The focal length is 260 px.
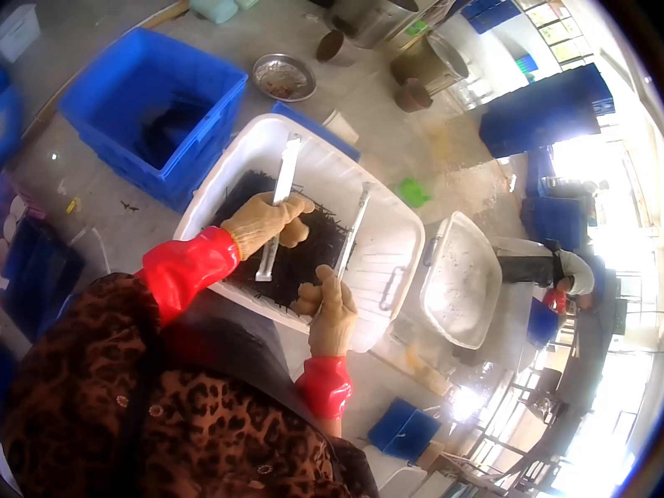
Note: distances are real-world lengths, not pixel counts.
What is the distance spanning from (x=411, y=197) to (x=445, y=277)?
502 millimetres

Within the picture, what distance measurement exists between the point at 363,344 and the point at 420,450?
1449 mm

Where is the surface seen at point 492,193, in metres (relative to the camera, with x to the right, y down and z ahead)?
(1.746, -0.598, 2.308)

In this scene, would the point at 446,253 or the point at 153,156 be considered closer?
the point at 153,156

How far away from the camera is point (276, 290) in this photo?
0.937 m

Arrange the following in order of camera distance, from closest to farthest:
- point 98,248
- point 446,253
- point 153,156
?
point 153,156 → point 98,248 → point 446,253

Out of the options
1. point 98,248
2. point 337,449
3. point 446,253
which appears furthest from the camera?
point 446,253

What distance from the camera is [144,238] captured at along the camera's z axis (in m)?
0.971

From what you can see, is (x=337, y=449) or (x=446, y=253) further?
(x=446, y=253)

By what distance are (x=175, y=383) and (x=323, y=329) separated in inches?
10.48

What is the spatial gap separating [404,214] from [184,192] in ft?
2.543

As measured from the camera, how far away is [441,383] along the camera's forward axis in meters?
1.696

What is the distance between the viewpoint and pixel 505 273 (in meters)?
1.442

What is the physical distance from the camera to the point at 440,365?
1.708 metres

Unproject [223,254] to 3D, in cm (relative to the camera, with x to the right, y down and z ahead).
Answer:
(-15.4, 0.8, 34.0)

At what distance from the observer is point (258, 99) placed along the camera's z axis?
1.282 meters

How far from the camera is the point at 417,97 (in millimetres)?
1603

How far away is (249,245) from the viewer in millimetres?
360

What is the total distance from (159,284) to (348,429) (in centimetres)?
177.2

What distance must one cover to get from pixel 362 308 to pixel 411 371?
3.357 feet

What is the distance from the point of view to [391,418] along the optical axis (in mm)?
1408

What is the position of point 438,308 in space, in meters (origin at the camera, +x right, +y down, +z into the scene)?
(0.562, 0.304, 1.232)
